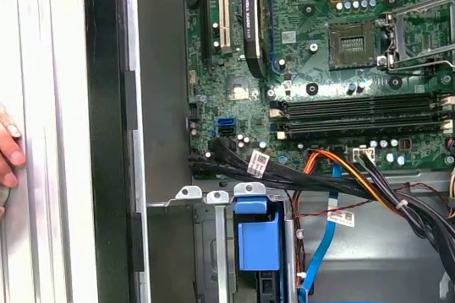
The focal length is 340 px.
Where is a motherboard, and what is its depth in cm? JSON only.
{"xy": [298, 72], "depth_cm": 31.8}
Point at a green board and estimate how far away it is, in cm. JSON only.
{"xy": [297, 29], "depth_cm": 31.7}
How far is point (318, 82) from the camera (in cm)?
31.5
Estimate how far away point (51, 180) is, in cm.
37.7
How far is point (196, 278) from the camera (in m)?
0.345
